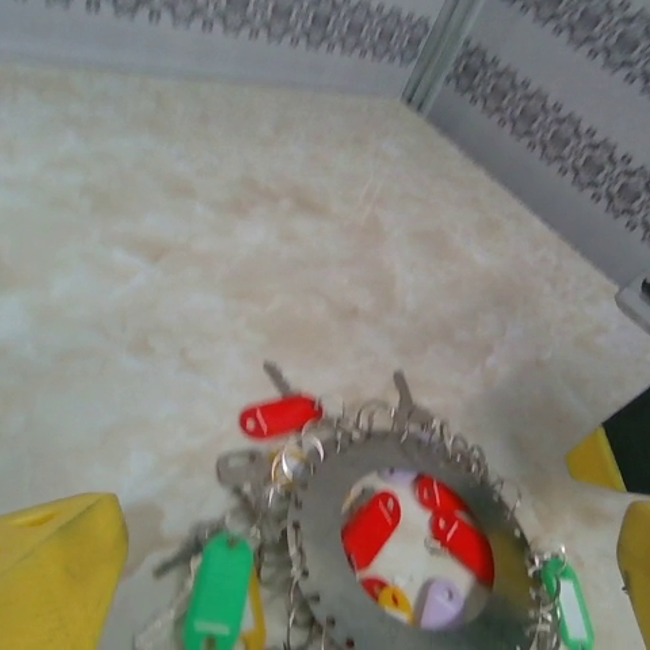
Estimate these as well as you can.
What's the lateral misalignment of the red tag near column 283, row 416 relative to the jaws, in inches? -> 2.0 inches left
If we only count the gripper's forward direction, how far is the red tag near column 283, row 416 from the fingertips, in inches? -> ~7.0 inches
Which way should I jog the tool to line it up with the green-tagged key near column 220, row 596, left or right? -> Left
Along the tool's pointing axis, how far past the tip is the red-tagged key near column 373, row 524, in inches? -> ~5.1 inches
Tell me how far the end effector's fingertips are from the metal plate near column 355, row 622. (Unit: inches) -> ~6.5 inches
Looking through the wrist camera, do I go up or down to face the red-tagged key near column 373, row 524 head-on? -> Down
